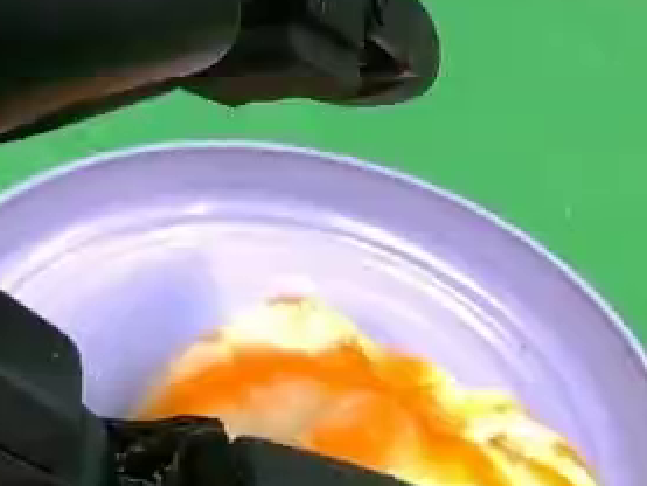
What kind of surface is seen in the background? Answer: A plain green surface
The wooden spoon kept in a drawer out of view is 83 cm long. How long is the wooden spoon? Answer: 83 cm
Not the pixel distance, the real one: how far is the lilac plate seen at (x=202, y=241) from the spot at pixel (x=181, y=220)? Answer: 0.4 inches
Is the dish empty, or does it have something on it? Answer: It has an orange and pale yellow item on it that looks like food.
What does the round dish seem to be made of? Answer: Smooth, shiny plastic or ceramic
